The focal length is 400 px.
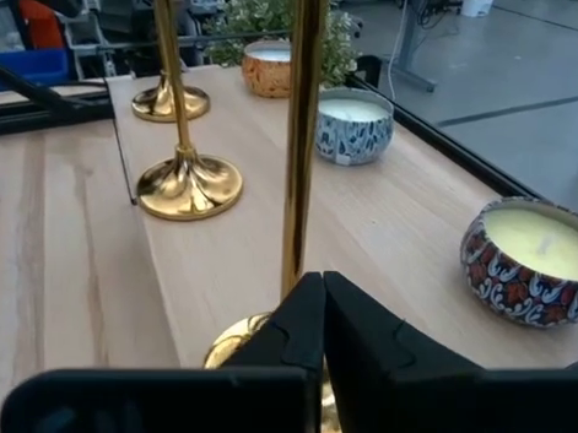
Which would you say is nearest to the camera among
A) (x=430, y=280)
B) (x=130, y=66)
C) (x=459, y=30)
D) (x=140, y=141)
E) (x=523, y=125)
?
(x=430, y=280)

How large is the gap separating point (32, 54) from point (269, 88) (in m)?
2.419

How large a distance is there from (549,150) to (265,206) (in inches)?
107.41

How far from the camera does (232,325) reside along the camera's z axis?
0.583 ft

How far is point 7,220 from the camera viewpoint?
1.460 ft

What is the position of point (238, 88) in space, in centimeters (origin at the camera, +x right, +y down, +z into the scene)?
(-4.9, -12.4, 38.9)

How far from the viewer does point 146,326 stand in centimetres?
34.7

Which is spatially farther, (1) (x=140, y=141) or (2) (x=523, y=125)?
(2) (x=523, y=125)

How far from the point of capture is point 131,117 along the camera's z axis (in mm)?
332

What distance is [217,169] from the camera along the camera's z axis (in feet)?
0.836

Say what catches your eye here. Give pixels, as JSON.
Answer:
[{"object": "stem", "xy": [304, 142]}]

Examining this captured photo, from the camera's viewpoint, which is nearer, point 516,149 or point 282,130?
point 282,130

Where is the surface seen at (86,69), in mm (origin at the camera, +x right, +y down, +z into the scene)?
(-1103, -801, 2143)

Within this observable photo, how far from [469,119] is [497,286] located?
2.830 metres

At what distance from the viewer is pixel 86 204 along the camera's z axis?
47.5cm

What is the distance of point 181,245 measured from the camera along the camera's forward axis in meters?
0.216

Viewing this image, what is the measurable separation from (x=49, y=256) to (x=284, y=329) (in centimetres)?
41.5

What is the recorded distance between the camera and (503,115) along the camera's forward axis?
2.766 metres
